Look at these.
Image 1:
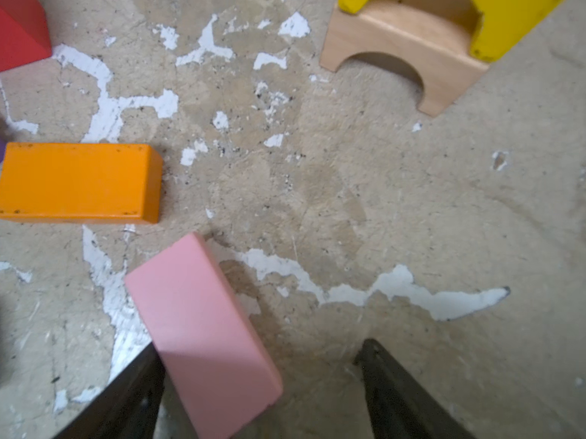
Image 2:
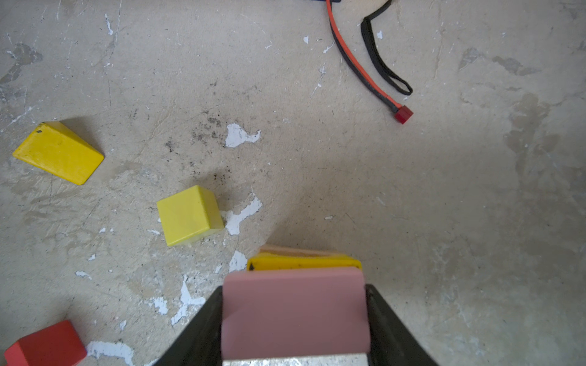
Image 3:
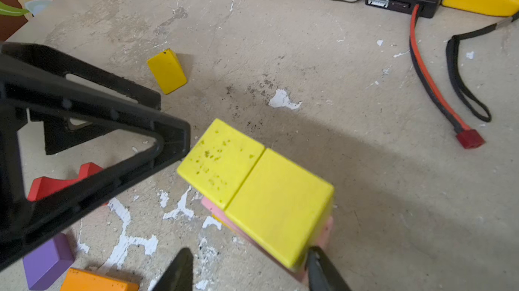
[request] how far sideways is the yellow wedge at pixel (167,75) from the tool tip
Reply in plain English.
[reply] The sideways correction needed to align the end effector with the yellow wedge at pixel (167,75) is 8.9 cm left.
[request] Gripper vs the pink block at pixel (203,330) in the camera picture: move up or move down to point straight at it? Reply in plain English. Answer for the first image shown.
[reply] For the fingers to point right at the pink block at pixel (203,330), the wrist-cam view says move up.
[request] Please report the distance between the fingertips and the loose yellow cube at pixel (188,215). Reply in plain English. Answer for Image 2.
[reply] The loose yellow cube at pixel (188,215) sits 8.6 cm from the gripper's fingertips.
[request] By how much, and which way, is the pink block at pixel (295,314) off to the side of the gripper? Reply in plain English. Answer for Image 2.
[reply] Measured left/right from the fingertips, the pink block at pixel (295,314) sits 0.2 cm right.
